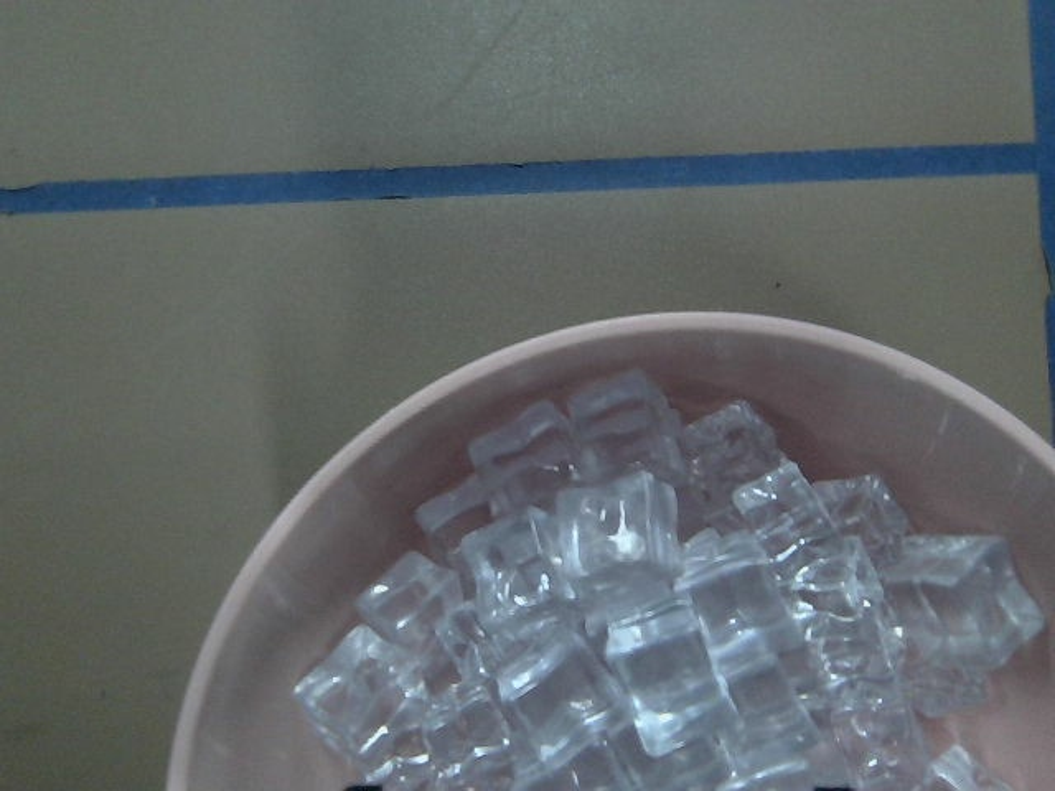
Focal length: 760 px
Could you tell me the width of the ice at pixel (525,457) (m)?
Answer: 0.025 meters.
